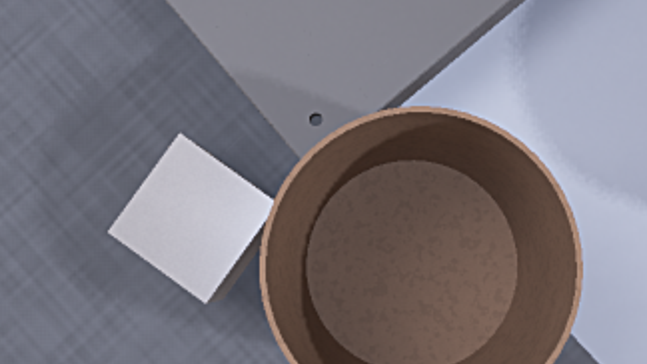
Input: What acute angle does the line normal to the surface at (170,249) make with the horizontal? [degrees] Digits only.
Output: 90
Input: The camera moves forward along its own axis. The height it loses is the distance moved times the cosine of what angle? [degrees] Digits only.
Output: 5
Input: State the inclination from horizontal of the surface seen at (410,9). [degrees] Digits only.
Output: 0
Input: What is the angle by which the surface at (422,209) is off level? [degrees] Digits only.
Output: 0
